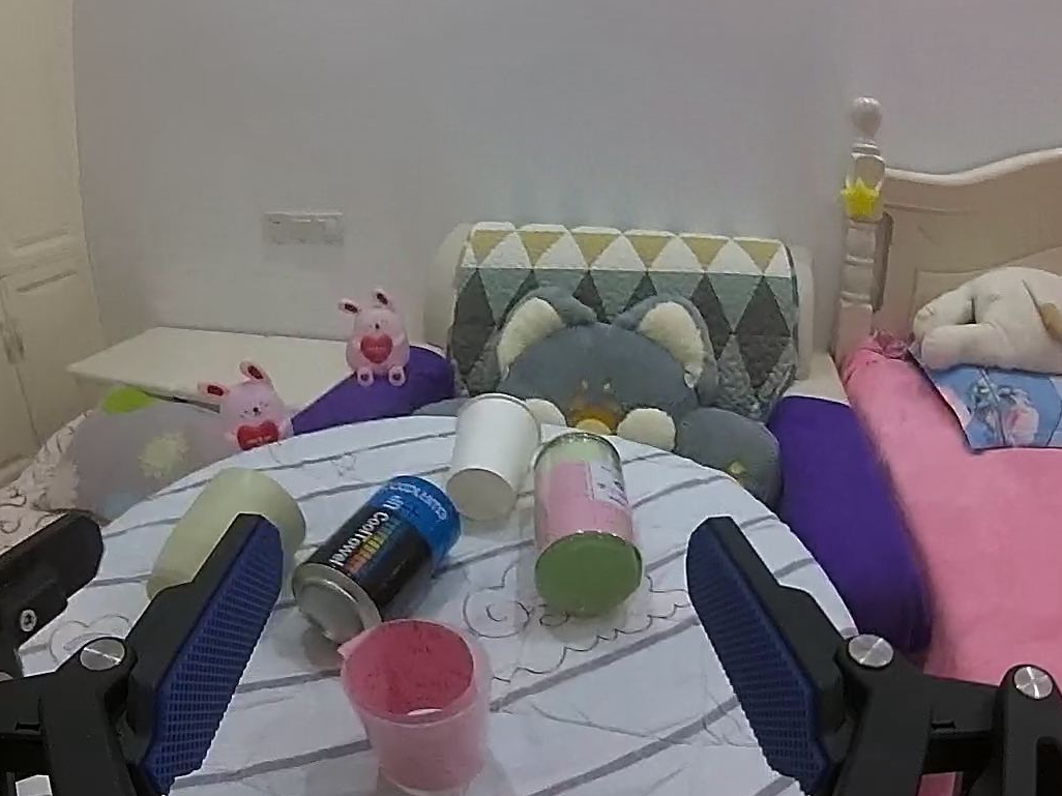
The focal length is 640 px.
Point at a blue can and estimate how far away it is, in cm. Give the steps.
Pixel: (380, 554)
Opposite edges: (344, 523), (415, 598)
Size in the image = √((415 - 344)² + (598 - 523)²) = 103 px
Physical size ≈ 6.2 cm
Depth = focal length · physical size / size in the image = 640 · 6.2 / 103 = 38.5 cm
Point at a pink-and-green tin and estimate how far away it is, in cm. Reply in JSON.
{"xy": [584, 523], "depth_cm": 36.0}
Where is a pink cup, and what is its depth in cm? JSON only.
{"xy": [418, 704], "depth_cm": 25.6}
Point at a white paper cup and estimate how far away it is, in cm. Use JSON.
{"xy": [491, 455], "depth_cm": 47.0}
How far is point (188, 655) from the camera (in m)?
0.07
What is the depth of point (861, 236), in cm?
108.7
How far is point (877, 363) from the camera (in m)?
1.08
